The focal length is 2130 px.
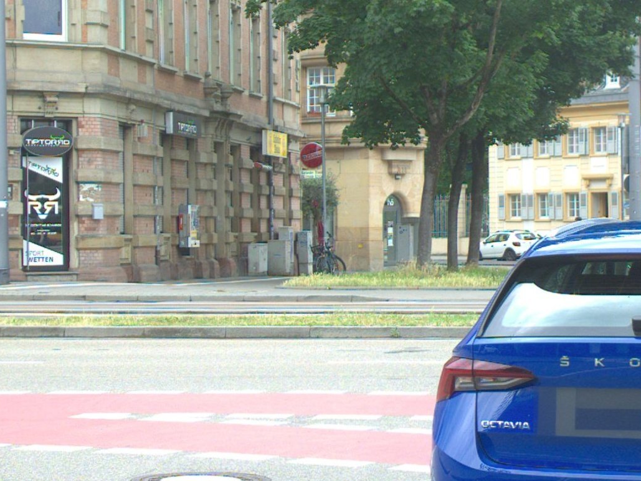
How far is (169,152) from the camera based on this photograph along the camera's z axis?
48087mm

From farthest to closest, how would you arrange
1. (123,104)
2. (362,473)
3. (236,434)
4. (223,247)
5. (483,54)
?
(223,247) → (483,54) → (123,104) → (236,434) → (362,473)

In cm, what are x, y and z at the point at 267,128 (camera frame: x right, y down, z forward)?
(-148, -312, 5974)

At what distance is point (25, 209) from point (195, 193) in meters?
9.59

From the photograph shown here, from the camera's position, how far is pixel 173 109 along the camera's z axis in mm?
48850

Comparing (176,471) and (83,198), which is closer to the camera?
(176,471)

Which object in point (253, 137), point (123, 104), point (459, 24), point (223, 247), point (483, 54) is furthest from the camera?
point (253, 137)

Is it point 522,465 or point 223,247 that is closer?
point 522,465

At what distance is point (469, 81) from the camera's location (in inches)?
1952

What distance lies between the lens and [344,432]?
1461cm

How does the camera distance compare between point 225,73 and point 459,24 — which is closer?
point 459,24

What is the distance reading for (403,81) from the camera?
1832 inches

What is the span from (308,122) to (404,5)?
23083 millimetres

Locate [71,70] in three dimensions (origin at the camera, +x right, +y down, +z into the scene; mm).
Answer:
(-5085, -3461, 43538)

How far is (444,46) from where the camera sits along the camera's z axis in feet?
143

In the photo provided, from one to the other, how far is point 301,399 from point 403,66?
2763cm

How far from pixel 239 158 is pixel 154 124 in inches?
362

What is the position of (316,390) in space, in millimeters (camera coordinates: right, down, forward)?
(-32, 1232, 17655)

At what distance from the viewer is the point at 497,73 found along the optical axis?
46616 millimetres

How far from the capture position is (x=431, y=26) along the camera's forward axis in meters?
43.0

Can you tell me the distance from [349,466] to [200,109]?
39.3 metres

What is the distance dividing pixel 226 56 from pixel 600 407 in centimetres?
4786

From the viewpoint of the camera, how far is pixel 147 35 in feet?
154
